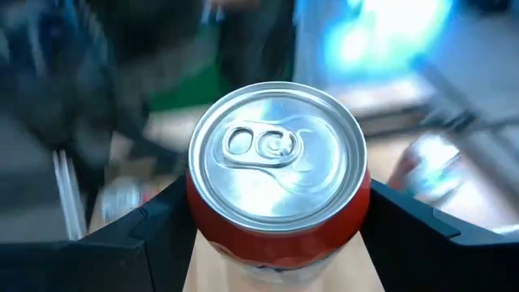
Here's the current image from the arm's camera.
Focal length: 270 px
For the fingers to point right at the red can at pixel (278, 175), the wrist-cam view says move up.
